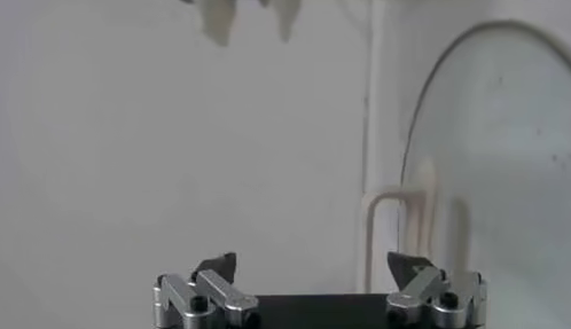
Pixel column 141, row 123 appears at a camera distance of 632 mm.
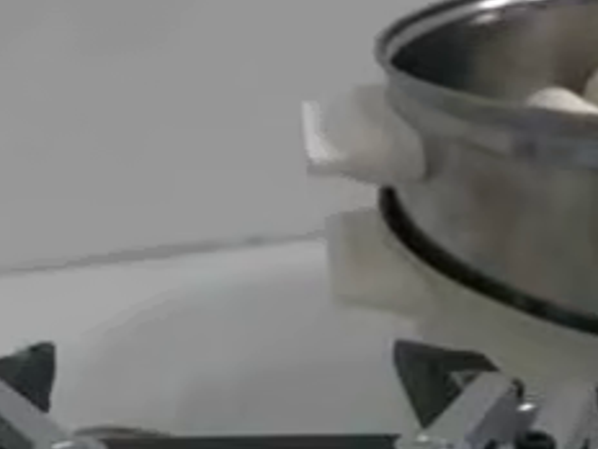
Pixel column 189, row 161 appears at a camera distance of 688 mm.
